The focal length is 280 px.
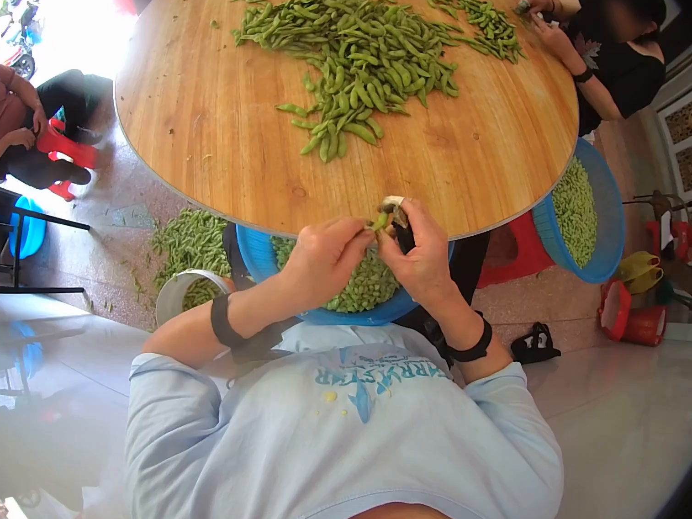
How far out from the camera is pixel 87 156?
0.975 metres

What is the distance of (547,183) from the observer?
39.6cm

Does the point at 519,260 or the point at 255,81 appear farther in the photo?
the point at 519,260

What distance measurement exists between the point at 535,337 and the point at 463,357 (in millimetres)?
1077

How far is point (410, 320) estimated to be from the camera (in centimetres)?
50.3

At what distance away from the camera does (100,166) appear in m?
1.050

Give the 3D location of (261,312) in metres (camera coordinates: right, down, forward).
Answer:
(-0.088, 0.056, 0.282)

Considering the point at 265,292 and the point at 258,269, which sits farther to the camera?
the point at 258,269

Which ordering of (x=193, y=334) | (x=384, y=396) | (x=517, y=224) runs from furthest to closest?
(x=517, y=224), (x=193, y=334), (x=384, y=396)

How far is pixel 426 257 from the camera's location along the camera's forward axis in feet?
0.934

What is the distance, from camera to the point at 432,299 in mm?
302

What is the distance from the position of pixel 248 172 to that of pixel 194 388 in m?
0.291

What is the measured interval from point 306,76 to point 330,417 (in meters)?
0.462

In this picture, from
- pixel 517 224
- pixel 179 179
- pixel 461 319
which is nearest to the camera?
pixel 461 319

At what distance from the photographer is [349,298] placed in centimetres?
53.5

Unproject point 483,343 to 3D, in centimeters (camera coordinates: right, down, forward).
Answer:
(18.4, 11.2, 32.9)

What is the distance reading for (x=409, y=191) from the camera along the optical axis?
1.243 ft

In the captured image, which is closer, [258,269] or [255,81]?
[255,81]

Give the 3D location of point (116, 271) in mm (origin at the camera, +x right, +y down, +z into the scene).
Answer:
(-1140, 78, 1056)

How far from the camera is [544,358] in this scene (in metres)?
1.059

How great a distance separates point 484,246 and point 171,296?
0.900 metres

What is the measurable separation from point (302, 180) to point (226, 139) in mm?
138

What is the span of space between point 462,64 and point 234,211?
48.3 centimetres
